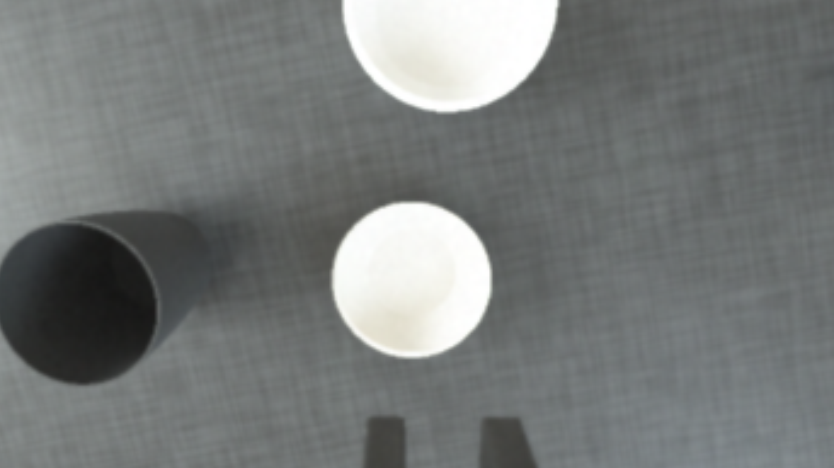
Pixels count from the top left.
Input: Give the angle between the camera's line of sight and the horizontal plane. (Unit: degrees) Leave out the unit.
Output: 81
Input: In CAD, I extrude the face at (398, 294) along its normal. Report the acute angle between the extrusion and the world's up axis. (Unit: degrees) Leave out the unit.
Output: 0
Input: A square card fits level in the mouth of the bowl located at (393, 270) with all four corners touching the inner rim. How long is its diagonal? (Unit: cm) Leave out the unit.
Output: 10
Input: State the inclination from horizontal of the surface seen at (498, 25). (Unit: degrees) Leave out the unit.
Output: 0
